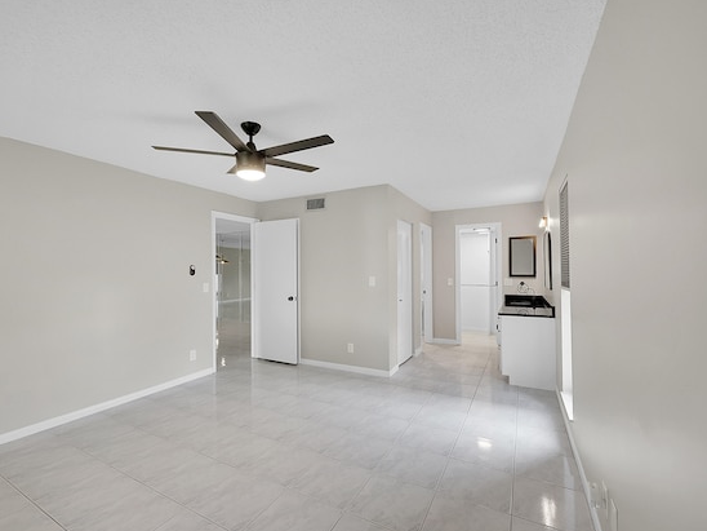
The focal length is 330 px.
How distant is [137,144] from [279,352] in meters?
3.32

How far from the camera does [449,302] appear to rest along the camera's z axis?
635cm

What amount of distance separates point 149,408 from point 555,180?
4.83 meters

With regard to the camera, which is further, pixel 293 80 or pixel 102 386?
pixel 102 386

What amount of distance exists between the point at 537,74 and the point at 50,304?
13.9 feet

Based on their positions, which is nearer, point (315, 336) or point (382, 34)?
point (382, 34)

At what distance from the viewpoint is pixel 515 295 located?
556 cm

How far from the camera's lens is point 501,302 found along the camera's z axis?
6.01m

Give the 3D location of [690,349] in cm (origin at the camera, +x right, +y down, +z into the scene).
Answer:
(80, 20, 82)

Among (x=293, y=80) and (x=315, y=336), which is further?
(x=315, y=336)

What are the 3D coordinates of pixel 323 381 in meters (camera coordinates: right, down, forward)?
(-0.39, 1.47, 4.20)

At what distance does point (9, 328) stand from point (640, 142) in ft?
13.9

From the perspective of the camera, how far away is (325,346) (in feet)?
15.8

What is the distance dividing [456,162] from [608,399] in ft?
8.57

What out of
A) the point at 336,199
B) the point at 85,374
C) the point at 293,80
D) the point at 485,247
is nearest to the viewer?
the point at 293,80

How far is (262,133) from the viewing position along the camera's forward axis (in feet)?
8.98

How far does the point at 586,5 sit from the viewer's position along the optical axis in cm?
150

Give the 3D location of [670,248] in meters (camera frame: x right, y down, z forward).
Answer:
(0.83, -0.04, 0.91)

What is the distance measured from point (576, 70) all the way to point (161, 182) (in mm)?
4086

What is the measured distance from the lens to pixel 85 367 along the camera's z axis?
319 centimetres

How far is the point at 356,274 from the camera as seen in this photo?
4582 mm

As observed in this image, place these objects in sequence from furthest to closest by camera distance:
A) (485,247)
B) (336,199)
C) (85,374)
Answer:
1. (485,247)
2. (336,199)
3. (85,374)

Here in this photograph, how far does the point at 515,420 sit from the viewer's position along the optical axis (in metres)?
3.13
